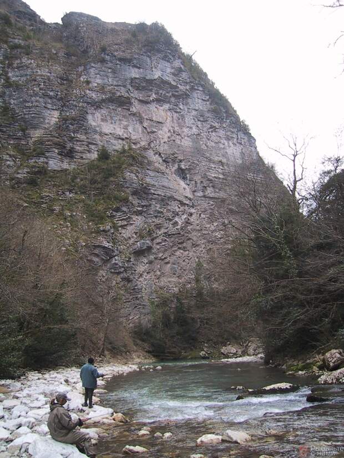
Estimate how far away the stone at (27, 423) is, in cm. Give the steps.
Edge pixels: (21, 423), (35, 423)
Actual size ≈ 25.2 cm
Size in pixels = 35 - 21 = 14 px
Focal length ≈ 370 px
Distance = focal length × actual size / size in pixels = 370 × 25.2 / 14 = 666.0 cm
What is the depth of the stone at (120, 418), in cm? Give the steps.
Edge pixels: (112, 417), (129, 421)
Actual size ≈ 37.5 cm
Size in pixels = √((129 - 112)² + (421 - 417)²) = 17 px
Distance = focal length × actual size / size in pixels = 370 × 37.5 / 17 = 816.2 cm
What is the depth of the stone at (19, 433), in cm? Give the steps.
Edge pixels: (11, 436), (30, 429)
Actual size ≈ 32.4 cm
Size in pixels = √((30 - 11)² + (436 - 429)²) = 20 px
Distance = focal length × actual size / size in pixels = 370 × 32.4 / 20 = 599.4 cm
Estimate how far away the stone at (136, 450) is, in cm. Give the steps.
Edge pixels: (122, 449), (147, 450)
Actual size ≈ 38.0 cm
Size in pixels = √((147 - 122)² + (450 - 449)²) = 25 px
Distance = focal length × actual size / size in pixels = 370 × 38.0 / 25 = 562.4 cm
